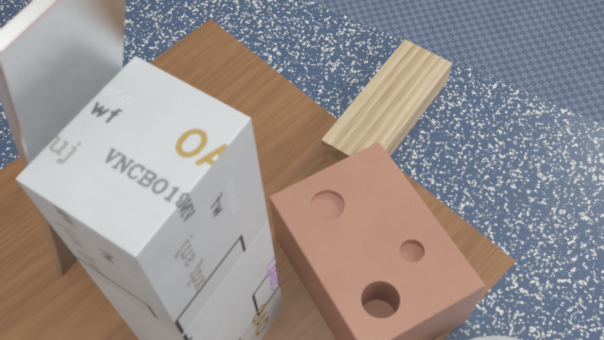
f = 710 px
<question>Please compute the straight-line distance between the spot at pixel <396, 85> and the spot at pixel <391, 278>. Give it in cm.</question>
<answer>14 cm</answer>
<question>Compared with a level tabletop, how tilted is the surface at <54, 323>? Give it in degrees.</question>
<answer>0°</answer>
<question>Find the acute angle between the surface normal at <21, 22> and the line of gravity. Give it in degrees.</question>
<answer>20°</answer>
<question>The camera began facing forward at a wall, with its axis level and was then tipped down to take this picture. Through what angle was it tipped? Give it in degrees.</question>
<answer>59°</answer>
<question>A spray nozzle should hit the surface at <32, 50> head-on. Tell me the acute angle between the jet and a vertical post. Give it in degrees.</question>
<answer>70°</answer>
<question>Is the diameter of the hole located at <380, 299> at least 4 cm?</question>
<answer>No</answer>
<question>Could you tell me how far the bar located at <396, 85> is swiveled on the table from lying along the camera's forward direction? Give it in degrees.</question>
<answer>39°</answer>
